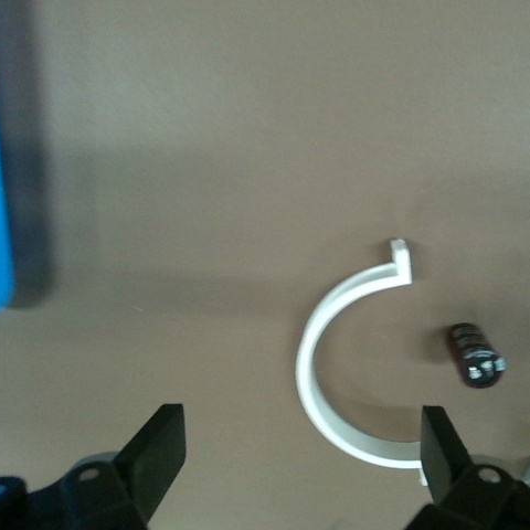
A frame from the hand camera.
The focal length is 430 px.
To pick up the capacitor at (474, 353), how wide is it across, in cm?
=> 2.7 centimetres
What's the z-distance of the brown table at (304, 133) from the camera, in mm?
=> 289 millimetres
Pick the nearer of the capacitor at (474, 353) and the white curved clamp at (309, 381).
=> the capacitor
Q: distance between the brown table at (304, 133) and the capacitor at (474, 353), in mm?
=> 184 millimetres
